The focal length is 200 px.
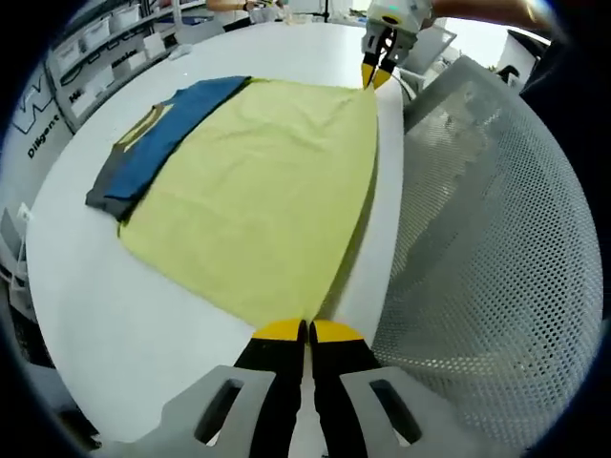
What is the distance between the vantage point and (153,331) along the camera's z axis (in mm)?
121

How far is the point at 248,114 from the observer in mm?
246

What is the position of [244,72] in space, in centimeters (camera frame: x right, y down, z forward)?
(-14.3, -34.5, 33.6)

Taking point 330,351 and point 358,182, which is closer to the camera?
point 330,351

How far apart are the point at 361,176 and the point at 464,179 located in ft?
0.369

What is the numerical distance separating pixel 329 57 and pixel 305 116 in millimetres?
357

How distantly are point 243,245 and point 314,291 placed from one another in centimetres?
6.8

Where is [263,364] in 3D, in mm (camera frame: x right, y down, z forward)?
(-17, 52, 63)

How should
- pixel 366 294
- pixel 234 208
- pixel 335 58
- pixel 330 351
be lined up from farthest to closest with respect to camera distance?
pixel 335 58 → pixel 234 208 → pixel 366 294 → pixel 330 351

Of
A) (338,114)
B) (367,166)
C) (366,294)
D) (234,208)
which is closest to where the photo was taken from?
(366,294)

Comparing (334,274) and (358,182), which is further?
(358,182)

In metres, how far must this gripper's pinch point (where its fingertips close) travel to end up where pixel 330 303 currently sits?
0.031

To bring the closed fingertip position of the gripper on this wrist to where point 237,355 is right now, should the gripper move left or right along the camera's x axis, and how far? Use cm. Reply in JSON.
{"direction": "left", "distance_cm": 5.1}

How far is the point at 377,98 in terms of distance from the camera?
0.293 m

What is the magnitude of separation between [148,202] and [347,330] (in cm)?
23.3

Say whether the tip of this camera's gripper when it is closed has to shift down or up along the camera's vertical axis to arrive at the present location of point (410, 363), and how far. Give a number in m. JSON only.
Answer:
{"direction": "down", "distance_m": 0.047}

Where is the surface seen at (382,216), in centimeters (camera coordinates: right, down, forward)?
(6.9, -1.2, 18.4)

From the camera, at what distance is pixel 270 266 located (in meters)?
0.156

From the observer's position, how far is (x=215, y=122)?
238 mm

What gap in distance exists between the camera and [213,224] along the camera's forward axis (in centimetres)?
16.9

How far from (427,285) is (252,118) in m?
0.281

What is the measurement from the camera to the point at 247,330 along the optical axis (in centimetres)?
13.3

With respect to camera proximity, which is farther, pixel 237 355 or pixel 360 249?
pixel 360 249

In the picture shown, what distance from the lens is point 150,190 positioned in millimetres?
183

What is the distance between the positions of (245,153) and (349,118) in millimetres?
149

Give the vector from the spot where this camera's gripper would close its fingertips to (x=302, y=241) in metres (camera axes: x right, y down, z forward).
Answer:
(-0.003, -0.040, 0.042)

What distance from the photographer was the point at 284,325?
9.7 cm
